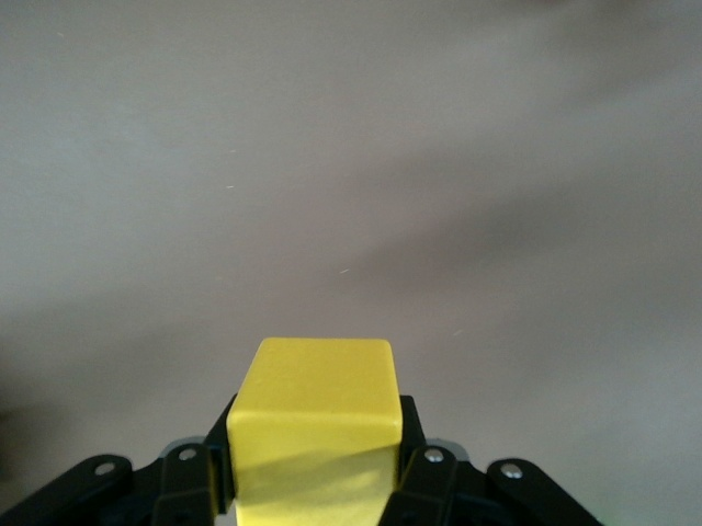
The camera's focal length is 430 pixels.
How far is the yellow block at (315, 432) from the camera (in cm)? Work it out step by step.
Actual size ≈ 5.3 cm
Edge pixels: (228, 432), (400, 432)
Size in pixels = 400 - 228 = 172 px
Depth = focal length * actual size / size in pixels = 430 * 5.3 / 172 = 13.2 cm
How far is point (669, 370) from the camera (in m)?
0.533
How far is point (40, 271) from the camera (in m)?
0.425
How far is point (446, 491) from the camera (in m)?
0.099
